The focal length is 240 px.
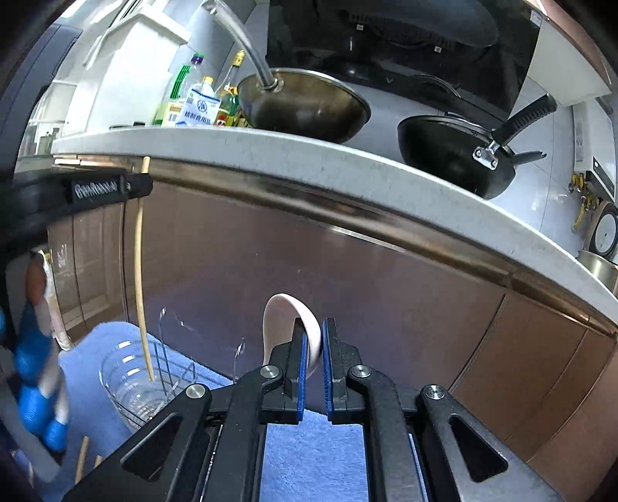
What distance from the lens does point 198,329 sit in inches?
12.20

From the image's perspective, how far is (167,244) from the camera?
28.2 centimetres

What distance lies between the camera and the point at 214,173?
0.799 feet

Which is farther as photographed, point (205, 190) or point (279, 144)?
point (205, 190)

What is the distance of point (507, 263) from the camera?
21.2cm

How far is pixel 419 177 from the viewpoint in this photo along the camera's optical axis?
0.20m

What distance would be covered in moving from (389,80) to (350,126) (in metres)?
0.37

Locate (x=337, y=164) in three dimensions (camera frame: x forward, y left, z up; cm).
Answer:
(21.3, -2.2, 9.5)

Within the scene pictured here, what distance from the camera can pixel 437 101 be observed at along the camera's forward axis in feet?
1.92

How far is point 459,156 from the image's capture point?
0.37 metres

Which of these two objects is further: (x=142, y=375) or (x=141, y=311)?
(x=142, y=375)

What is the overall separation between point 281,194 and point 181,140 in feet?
0.51

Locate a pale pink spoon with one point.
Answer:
(288, 328)

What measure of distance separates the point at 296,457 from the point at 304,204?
0.30 metres

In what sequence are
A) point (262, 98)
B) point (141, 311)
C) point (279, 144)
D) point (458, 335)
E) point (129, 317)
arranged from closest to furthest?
point (141, 311), point (279, 144), point (458, 335), point (129, 317), point (262, 98)

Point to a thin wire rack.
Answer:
(182, 371)

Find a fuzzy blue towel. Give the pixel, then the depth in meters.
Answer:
[313, 456], 0.226 meters

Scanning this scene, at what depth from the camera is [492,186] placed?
0.38 metres

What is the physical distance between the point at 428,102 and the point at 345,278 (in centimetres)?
74.8

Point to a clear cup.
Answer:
(129, 380)

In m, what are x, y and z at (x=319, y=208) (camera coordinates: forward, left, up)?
(0.235, -0.005, 0.055)
